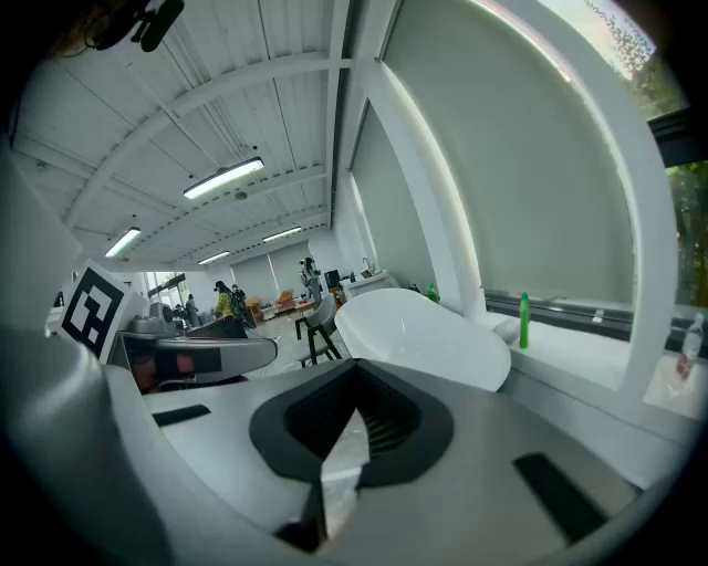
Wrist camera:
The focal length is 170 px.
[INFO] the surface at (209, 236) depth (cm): 321
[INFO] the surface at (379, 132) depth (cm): 126
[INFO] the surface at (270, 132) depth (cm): 147
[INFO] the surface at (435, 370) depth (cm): 94
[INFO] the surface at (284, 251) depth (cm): 426
